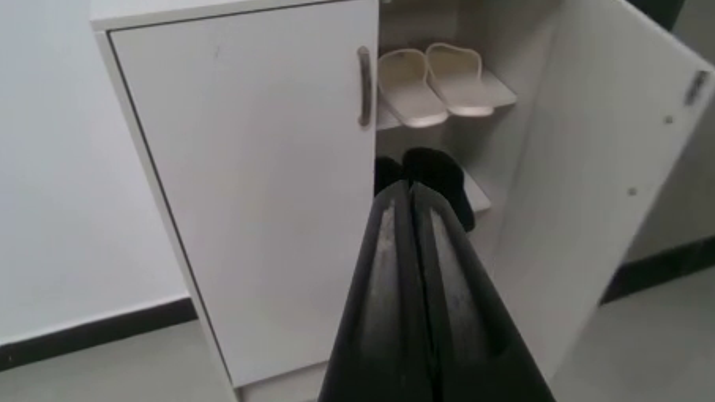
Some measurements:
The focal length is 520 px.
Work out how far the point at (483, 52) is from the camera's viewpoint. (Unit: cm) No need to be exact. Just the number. 71
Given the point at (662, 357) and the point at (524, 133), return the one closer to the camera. point at (524, 133)
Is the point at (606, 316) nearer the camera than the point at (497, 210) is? no
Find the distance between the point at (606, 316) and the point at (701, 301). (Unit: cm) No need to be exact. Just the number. 22
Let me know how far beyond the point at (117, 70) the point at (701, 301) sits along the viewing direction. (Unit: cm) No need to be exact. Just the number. 64
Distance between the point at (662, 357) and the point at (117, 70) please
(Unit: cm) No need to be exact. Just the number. 101
